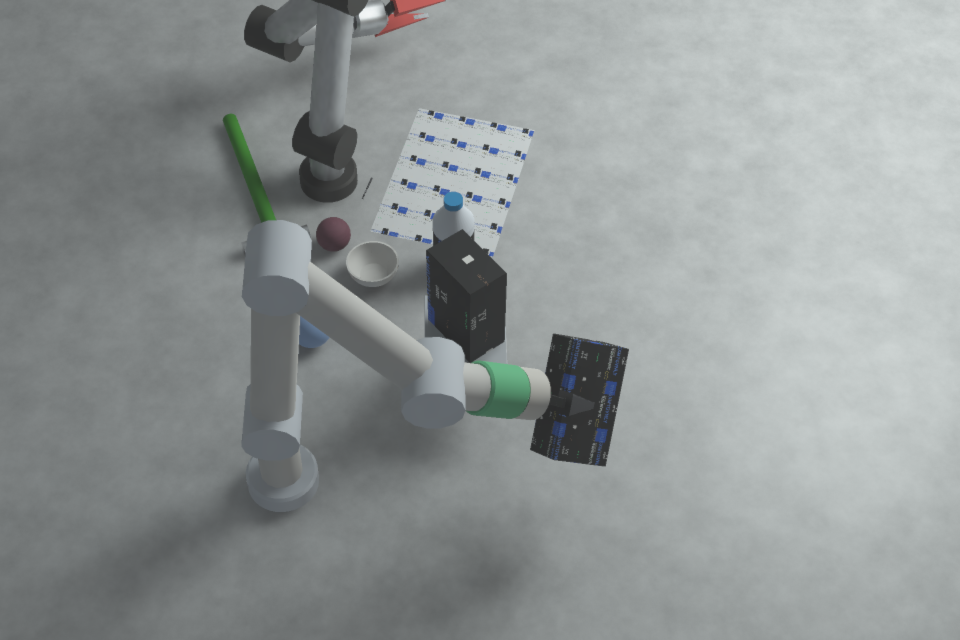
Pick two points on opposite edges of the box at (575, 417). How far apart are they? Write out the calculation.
True size ~ 16.6 cm
Edge pixels: (567, 461), (591, 340)
Size in pixels = sqrt((591 - 567)**2 + (461 - 340)**2) = 123 px
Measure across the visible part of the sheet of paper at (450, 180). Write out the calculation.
True size ~ 20.9 cm
Edge pixels: (397, 163), (510, 200)
Size in pixels = sqrt((510 - 397)**2 + (200 - 163)**2) = 119 px
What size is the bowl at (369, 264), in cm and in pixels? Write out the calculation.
True size ~ 8.4 cm
Edge pixels: (346, 264), (398, 264)
Size in pixels = 398 - 346 = 52 px
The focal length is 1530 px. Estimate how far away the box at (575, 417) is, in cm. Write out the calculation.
Depth = focal length * true size / size in pixels = 1530 * 16.6 / 123 = 206.5 cm
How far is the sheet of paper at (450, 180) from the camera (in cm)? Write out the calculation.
Depth = focal length * true size / size in pixels = 1530 * 20.9 / 119 = 268.7 cm
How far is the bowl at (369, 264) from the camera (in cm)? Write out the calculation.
Depth = focal length * true size / size in pixels = 1530 * 8.4 / 52 = 247.2 cm
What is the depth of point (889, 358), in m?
2.386
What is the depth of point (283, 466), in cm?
215.1
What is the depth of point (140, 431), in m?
2.291
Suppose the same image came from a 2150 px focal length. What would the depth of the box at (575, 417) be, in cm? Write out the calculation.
Depth = focal length * true size / size in pixels = 2150 * 16.6 / 123 = 290.2 cm
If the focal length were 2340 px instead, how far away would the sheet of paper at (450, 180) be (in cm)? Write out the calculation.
Depth = focal length * true size / size in pixels = 2340 * 20.9 / 119 = 411.0 cm
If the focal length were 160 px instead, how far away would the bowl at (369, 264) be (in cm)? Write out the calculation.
Depth = focal length * true size / size in pixels = 160 * 8.4 / 52 = 25.8 cm
